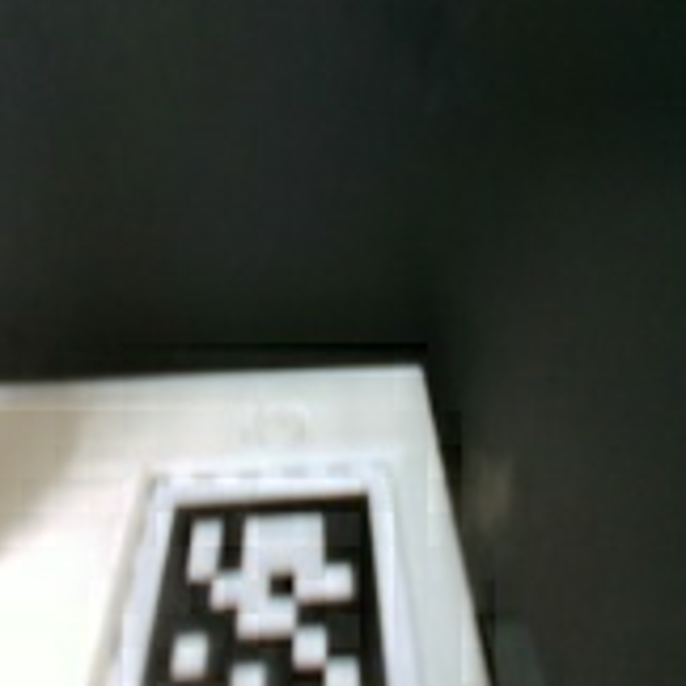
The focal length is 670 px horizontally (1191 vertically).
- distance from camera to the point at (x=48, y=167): 0.084 m
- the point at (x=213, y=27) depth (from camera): 0.081 m
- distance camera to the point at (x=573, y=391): 0.094 m
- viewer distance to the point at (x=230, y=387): 0.084 m
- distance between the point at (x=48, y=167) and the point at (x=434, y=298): 0.051 m
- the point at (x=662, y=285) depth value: 0.091 m
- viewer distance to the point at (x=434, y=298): 0.090 m
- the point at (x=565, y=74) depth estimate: 0.084 m
